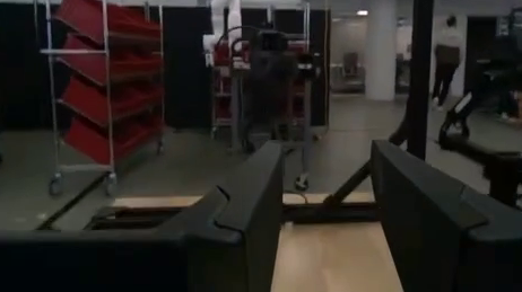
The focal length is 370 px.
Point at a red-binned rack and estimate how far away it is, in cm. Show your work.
Pixel: (111, 51)
Edge pixels: (105, 3), (107, 191)
Size in the image = sqrt((107 - 105)**2 + (191 - 3)**2) = 188 px
Actual size ~ 142.4 cm
Depth = focal length * actual size / size in the image = 370 * 142.4 / 188 = 280.3 cm
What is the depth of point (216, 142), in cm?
420.4
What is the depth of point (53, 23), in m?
2.784
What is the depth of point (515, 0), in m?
5.367
